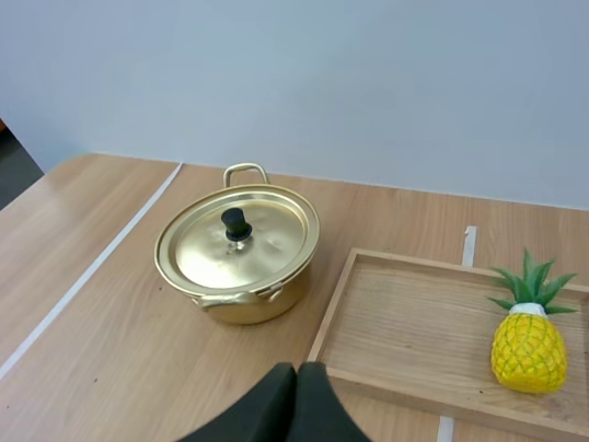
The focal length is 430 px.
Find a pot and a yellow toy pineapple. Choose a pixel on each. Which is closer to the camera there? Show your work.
Pot: at (238, 251), depth: about 41.9 cm
Yellow toy pineapple: at (530, 360), depth: about 33.2 cm
Compare the depths: 33.2 < 41.9
Closer to the camera: yellow toy pineapple
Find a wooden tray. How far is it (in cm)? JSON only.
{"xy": [411, 323], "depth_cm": 42.6}
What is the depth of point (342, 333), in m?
0.425
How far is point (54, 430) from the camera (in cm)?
38.4
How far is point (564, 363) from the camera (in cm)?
33.8
